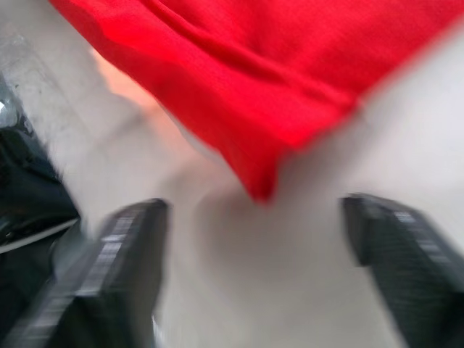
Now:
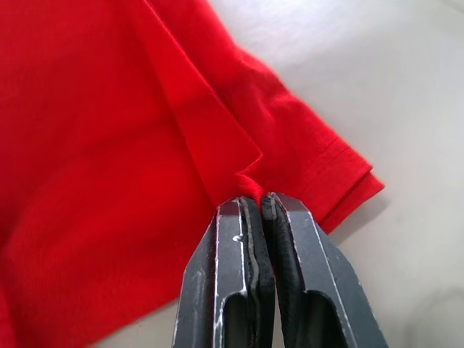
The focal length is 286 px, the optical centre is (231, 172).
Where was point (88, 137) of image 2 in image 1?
out of view
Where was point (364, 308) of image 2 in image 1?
on the gripper
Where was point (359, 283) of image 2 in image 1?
on the gripper
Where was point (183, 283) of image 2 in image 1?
on the gripper
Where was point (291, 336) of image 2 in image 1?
on the gripper
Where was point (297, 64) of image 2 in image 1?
out of view
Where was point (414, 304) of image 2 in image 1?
out of view
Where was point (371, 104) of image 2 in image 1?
out of view
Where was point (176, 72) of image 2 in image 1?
out of view
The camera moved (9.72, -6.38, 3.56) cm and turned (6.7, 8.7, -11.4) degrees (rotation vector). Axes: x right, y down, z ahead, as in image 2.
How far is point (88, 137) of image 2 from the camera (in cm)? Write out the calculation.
In image 1: out of view, so can't triangulate
Depth by eye ≈ 13.2 cm
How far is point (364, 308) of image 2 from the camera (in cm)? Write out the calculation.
In image 1: it moves with the camera, so can't triangulate
Depth by eye ≈ 5.6 cm
